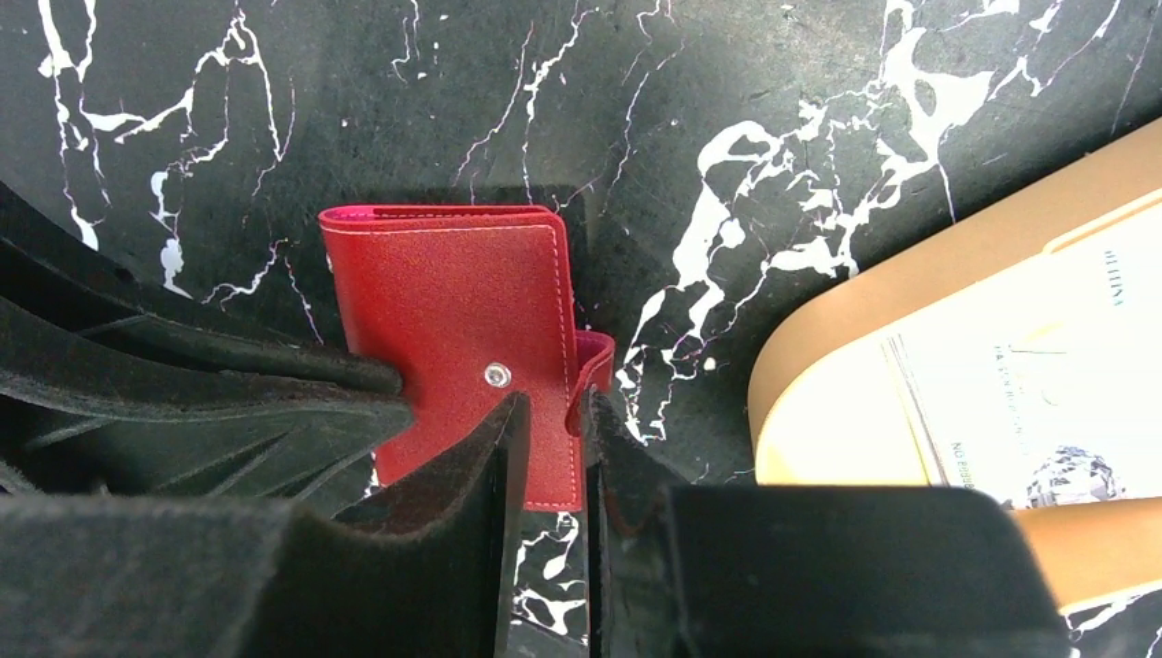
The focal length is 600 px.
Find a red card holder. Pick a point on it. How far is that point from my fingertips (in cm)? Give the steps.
Where the fingertips would meet: at (550, 405), depth ≈ 14.9 cm
Red card holder: at (454, 288), depth ≈ 17.6 cm
Ahead = object depth − fingertip depth = 17.6 − 14.9 = 2.7 cm
Right of the fingertips ≈ -3.0 cm
Down from the fingertips ≈ -3.1 cm
Straight-line distance = √(ahead² + right² + down²) = √(2.7² + (-3.0)² + (-3.1)²) = 5.1 cm
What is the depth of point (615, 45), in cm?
15.9
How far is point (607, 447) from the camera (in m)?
0.101
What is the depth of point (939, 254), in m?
0.147
